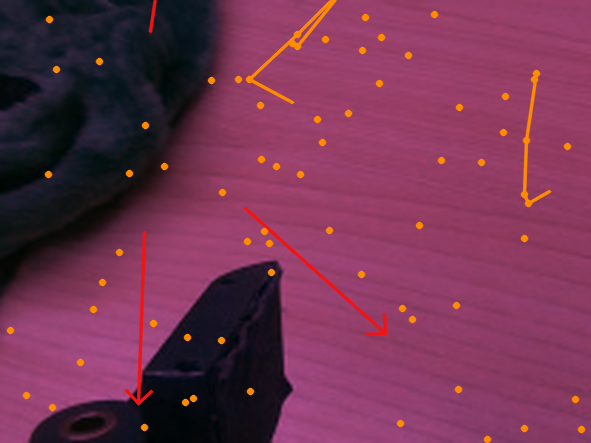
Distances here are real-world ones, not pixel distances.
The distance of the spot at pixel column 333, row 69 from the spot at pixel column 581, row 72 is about 8.6 centimetres.
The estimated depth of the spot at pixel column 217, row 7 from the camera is 27.0 centimetres.
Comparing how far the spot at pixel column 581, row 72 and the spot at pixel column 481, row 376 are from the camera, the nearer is the spot at pixel column 481, row 376.
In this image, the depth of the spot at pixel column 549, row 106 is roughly 19.4 centimetres.
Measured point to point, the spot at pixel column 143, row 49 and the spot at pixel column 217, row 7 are 7.9 centimetres apart.
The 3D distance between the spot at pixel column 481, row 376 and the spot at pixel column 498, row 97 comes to 10.1 centimetres.
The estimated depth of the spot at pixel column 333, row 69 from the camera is 22.8 centimetres.
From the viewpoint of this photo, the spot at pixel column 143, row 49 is 20.2 centimetres away.
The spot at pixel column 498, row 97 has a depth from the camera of 20.1 centimetres.
